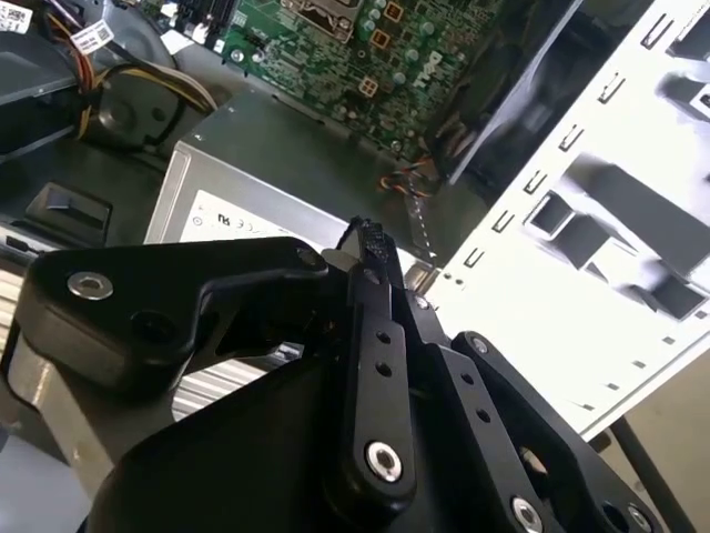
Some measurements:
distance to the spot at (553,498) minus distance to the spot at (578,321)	-36.5 centimetres.
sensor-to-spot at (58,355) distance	6.7 centimetres.
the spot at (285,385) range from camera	7.7 centimetres.
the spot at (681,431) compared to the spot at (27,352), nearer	The spot at (27,352).
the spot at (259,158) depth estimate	22.8 centimetres.
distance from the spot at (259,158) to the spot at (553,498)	19.6 centimetres.
